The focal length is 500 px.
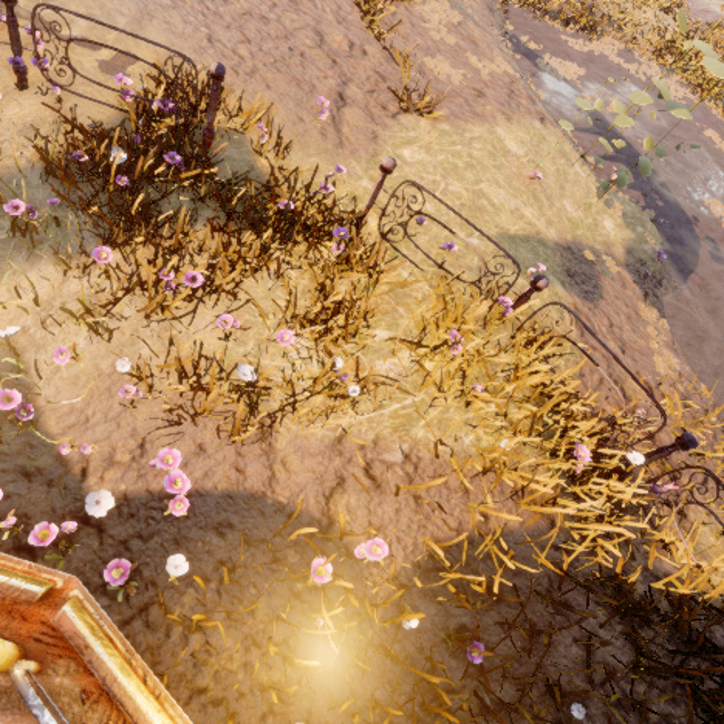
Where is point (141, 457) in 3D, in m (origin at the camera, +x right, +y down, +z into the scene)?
(-1.74, 0.75, 3.69)

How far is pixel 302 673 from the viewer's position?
3016 millimetres

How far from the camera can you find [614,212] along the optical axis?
9681mm

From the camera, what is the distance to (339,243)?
5.23 metres

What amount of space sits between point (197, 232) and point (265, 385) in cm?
177

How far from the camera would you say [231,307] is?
4.75m

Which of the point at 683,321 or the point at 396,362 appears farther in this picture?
the point at 683,321

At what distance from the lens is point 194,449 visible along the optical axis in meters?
3.83

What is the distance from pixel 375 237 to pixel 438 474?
3.18m

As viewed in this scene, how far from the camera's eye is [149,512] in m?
3.39

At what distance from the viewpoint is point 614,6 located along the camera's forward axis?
16559 mm

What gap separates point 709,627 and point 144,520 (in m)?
4.76

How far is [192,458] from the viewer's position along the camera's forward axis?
12.4 ft

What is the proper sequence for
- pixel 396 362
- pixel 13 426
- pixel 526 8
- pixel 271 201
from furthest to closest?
pixel 526 8, pixel 271 201, pixel 396 362, pixel 13 426

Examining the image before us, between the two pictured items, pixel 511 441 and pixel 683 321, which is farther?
pixel 683 321

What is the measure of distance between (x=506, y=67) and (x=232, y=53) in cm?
592

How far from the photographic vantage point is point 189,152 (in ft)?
17.8

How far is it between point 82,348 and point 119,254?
104cm

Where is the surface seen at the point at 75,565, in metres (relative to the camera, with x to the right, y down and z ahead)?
(-1.90, 1.35, 3.00)

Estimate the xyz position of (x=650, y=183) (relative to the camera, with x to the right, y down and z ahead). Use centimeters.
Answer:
(598, -370, 1142)

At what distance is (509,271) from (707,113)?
13.1 metres

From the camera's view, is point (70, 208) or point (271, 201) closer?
point (70, 208)

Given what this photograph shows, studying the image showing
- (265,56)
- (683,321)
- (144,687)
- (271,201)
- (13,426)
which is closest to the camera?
(144,687)
